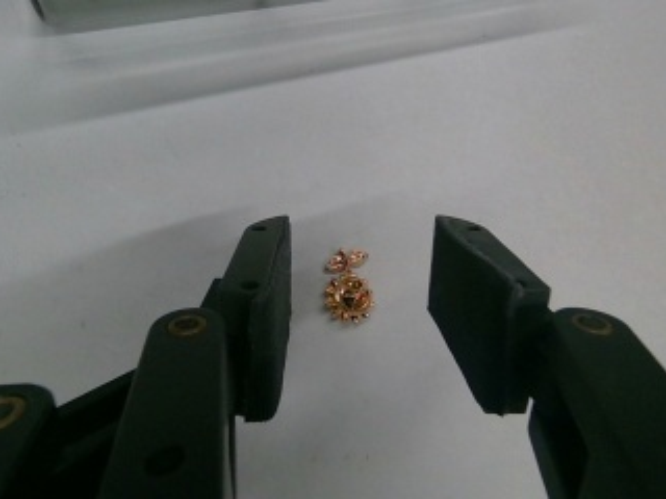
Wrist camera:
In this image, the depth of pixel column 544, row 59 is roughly 179 millimetres.
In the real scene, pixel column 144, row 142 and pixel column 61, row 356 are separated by 58 millimetres, point to point.
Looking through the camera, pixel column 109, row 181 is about 116 millimetres away.
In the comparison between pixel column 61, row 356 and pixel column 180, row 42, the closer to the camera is pixel column 61, row 356.
